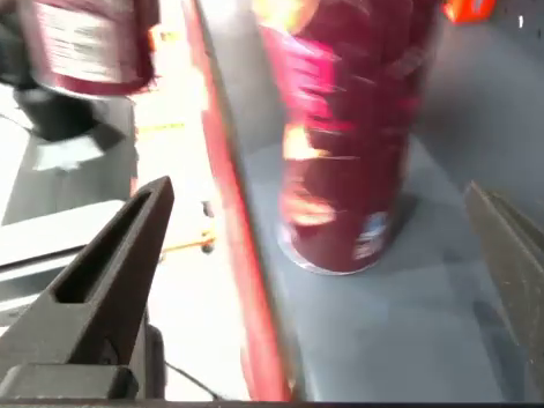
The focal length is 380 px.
Operator: How far is it from the spot at (50, 151) over to the spot at (82, 274)? I need it in m. A rough figure will do.
Robot: 0.46 m
Operator: What's the length of the vector from the spot at (373, 221) to the spot at (388, 69)? I need it in m. A rough figure will do.
Robot: 0.08 m
Operator: I'd like the distance from the camera to the spot at (388, 69). I need it in m. A rough figure will do.
Robot: 0.12 m
Operator: What is the depth value of the spot at (258, 347)? I need it in m. A rough figure will do.
Robot: 0.22 m
Operator: Which of the spot at (404, 222) or the spot at (373, 221) is the shorter distance from the camera?
Robot: the spot at (373, 221)
